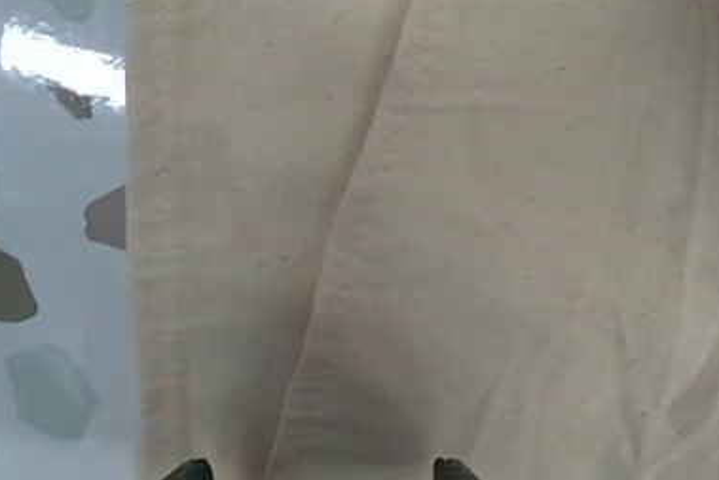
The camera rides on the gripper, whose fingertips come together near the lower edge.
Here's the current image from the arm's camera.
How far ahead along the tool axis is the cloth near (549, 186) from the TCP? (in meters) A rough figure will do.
around 0.03 meters
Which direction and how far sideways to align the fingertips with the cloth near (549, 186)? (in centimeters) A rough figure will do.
4 centimeters to the right
